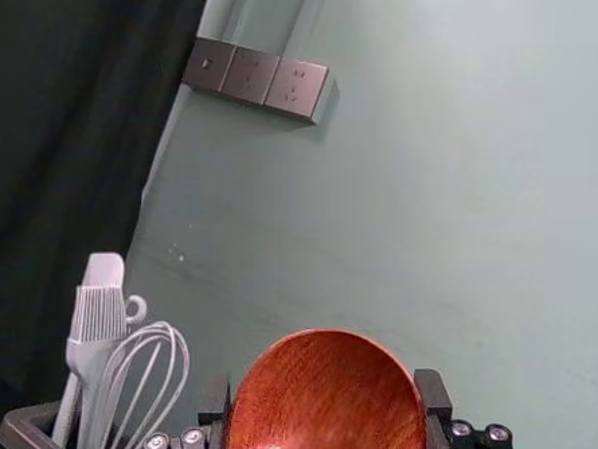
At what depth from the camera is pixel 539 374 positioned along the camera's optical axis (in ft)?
2.32

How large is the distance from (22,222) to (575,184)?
2.701 feet

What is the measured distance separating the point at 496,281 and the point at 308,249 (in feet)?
0.91

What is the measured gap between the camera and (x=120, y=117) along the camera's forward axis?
34.65 inches

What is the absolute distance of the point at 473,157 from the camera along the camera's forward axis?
0.76 meters

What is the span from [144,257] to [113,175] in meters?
0.16

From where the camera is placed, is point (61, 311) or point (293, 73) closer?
point (293, 73)

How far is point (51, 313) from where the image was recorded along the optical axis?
89.2cm

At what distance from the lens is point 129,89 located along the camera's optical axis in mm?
877

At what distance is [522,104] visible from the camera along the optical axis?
0.74m

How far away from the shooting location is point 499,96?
0.75 metres

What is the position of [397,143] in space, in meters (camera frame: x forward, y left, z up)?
(0.801, -0.148, 0.124)

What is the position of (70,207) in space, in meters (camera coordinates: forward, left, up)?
(0.871, 0.382, 0.028)

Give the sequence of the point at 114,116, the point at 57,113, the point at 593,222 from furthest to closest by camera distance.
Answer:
the point at 114,116 → the point at 57,113 → the point at 593,222

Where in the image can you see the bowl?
(327, 418)

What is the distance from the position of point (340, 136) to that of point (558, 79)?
0.32m

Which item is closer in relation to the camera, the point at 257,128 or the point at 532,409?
the point at 532,409

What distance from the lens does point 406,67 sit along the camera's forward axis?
80.5 cm
